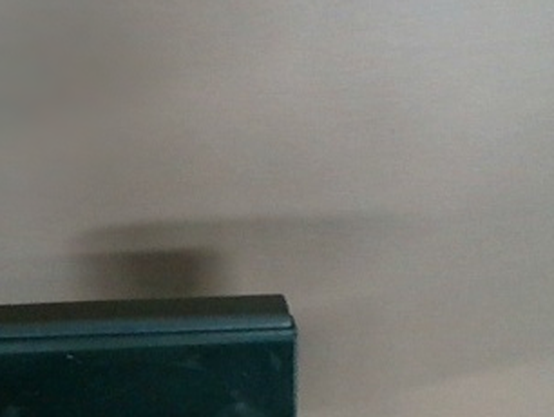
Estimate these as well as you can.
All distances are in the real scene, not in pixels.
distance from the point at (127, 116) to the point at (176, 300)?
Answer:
Around 2 in.
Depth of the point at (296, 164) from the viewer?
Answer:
Around 7 in.
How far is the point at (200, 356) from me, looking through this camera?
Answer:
Around 5 in.
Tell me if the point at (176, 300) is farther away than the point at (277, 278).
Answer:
No.
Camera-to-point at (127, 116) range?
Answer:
Around 6 in.
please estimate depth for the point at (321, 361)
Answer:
Around 8 in.
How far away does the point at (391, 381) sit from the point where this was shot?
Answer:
Around 8 in.
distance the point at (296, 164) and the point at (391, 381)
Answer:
Around 3 in.
